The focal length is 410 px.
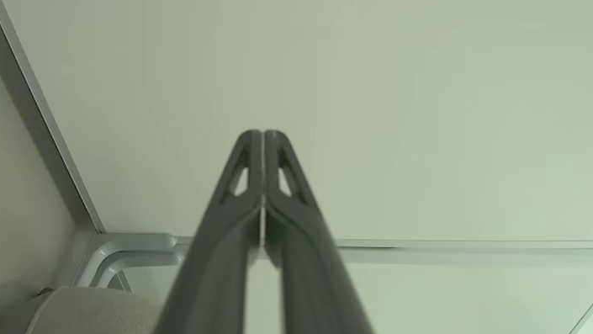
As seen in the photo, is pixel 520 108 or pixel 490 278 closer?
pixel 520 108

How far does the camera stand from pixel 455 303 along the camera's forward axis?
1.023m

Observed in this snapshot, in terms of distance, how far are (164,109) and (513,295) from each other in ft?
2.831

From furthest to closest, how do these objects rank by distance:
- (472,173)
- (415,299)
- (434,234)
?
(415,299), (434,234), (472,173)

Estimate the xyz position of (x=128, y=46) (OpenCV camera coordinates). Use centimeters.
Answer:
(-26.0, -18.6, 59.4)

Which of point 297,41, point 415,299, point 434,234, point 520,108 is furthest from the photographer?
point 415,299

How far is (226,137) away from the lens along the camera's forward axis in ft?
2.350

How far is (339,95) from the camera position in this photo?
0.655m

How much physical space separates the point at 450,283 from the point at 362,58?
598mm

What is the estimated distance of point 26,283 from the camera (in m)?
0.752

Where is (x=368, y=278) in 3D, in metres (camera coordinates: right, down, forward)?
(0.158, 0.244, 0.966)

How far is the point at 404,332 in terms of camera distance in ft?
3.680

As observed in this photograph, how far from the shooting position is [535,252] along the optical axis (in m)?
0.904

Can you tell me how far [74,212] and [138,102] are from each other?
41.2 centimetres

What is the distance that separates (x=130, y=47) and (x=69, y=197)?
46.6 centimetres

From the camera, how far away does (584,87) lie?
0.635 metres

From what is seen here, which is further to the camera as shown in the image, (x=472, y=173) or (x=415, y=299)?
(x=415, y=299)

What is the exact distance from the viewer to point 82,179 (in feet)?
2.604

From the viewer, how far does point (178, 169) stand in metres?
0.773

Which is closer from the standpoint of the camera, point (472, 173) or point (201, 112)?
point (201, 112)

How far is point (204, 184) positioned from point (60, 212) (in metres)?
0.352

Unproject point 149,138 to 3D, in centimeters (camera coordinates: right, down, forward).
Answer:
(-26.7, -5.2, 72.0)

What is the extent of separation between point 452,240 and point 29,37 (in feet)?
2.870
